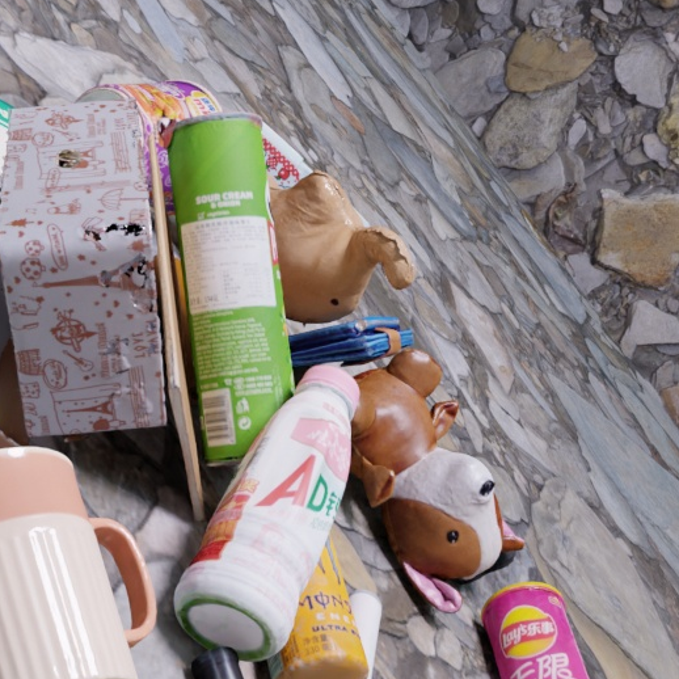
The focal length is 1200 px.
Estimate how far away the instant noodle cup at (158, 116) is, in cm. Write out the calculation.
Opposite edges: (79, 97), (171, 206)
True span parallel to the image plane ≈ 11.3 cm
Span in the image = √((171 - 79)² + (206 - 97)²) = 143 px
Depth = focal length · true span / span in the image = 1200 · 11.3 / 143 = 94.8 cm
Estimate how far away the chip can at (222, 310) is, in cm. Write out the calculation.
Opposite edges: (202, 115), (247, 451)
True span parallel to the image plane ≈ 23.2 cm
Span in the image = √((247 - 202)² + (451 - 115)²) = 339 px
Depth = focal length · true span / span in the image = 1200 · 23.2 / 339 = 82.1 cm
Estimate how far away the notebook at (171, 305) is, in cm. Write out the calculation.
Opposite edges: (149, 139), (198, 522)
True span parallel to the image plane ≈ 24.8 cm
Span in the image = √((198 - 149)² + (522 - 139)²) = 386 px
Depth = focal length · true span / span in the image = 1200 · 24.8 / 386 = 77.1 cm
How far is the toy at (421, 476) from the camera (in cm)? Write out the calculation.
Opposite edges: (370, 369), (475, 579)
True span parallel to the image plane ≈ 19.0 cm
Span in the image = √((475 - 370)² + (579 - 369)²) = 235 px
Depth = focal length · true span / span in the image = 1200 · 19.0 / 235 = 97.0 cm
